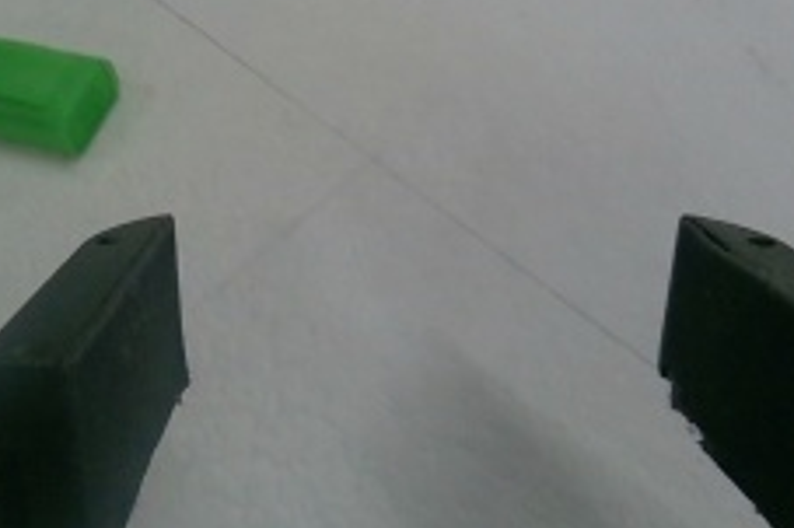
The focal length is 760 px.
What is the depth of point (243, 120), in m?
0.18
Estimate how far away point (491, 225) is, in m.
0.16
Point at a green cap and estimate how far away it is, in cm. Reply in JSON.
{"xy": [8, 92], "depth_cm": 16.7}
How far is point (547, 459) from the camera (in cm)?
13.3
